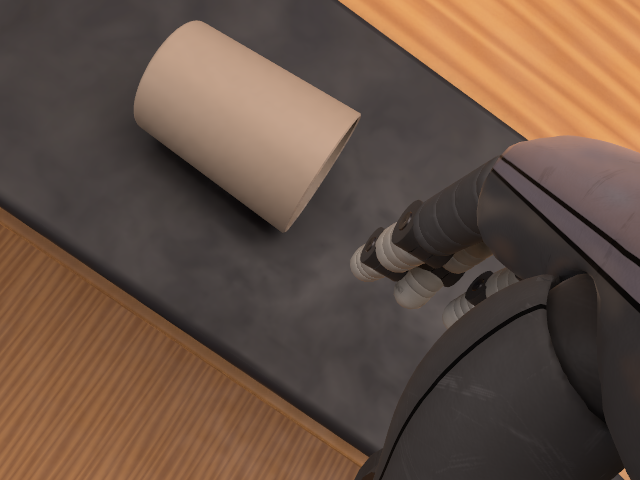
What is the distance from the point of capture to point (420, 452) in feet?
0.265

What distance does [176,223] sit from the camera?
0.927 ft

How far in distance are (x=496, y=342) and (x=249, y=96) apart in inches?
7.41

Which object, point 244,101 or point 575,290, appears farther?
point 244,101

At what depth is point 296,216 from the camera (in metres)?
0.292

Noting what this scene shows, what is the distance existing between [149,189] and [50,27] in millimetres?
104

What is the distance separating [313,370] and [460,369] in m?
0.211

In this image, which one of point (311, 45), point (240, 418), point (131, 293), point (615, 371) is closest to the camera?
point (615, 371)

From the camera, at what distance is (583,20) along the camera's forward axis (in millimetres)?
400

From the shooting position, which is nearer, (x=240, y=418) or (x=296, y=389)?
(x=296, y=389)

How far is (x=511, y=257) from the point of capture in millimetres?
102

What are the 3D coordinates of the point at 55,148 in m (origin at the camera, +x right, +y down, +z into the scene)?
(-0.136, -0.047, 0.277)

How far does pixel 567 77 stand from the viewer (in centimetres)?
38.4

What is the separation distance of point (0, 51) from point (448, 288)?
0.894 ft

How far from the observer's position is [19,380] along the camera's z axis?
3.013 feet

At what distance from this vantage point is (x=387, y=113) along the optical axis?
32.6 centimetres

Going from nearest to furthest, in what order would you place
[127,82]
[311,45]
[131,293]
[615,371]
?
1. [615,371]
2. [131,293]
3. [127,82]
4. [311,45]

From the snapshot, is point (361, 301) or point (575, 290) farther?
point (361, 301)

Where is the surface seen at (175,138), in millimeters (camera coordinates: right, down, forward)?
(-67, -47, 250)

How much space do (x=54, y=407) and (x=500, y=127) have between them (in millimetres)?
885

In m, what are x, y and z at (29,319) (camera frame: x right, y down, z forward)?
(-0.506, 0.139, 0.943)

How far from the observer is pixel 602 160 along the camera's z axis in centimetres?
9.0

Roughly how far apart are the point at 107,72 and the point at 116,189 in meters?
0.067
